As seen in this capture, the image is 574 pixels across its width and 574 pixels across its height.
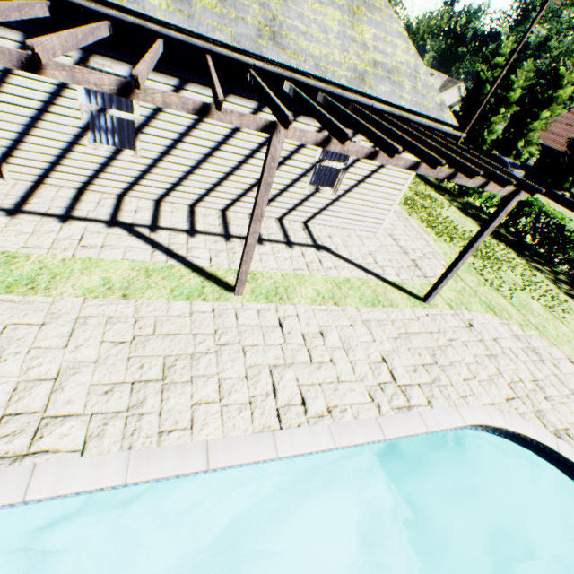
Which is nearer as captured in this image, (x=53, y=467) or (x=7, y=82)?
(x=53, y=467)

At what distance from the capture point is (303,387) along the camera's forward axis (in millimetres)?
4449

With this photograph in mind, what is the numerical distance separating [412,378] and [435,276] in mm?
4338

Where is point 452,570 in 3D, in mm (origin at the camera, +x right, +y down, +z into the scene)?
(3324, 5703, 5766)

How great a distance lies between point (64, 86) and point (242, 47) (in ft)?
11.0

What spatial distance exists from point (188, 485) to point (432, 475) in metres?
5.79

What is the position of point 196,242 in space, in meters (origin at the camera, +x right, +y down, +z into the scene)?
(-1.99, -0.98, 6.35)

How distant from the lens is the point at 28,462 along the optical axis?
2.89 metres

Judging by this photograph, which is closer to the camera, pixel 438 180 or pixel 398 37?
pixel 398 37

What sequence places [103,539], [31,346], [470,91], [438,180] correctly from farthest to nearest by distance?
[470,91]
[438,180]
[103,539]
[31,346]

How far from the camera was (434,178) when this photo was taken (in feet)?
58.0

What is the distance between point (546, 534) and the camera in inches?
219

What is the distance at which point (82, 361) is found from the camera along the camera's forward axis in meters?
3.77

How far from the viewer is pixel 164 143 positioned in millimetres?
6289

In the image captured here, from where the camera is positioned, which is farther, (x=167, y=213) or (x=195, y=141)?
(x=167, y=213)

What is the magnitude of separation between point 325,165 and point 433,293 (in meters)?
4.41

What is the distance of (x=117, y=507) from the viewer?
3.68 meters

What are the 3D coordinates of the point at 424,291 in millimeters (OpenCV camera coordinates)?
(3689, 108, 7691)

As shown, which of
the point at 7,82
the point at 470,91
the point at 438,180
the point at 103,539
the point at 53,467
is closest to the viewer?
the point at 53,467

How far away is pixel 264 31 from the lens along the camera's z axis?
5.51 m

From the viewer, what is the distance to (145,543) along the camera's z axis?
4574 millimetres

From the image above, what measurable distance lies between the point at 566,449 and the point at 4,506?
7982 millimetres

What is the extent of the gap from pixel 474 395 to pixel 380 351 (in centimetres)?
190
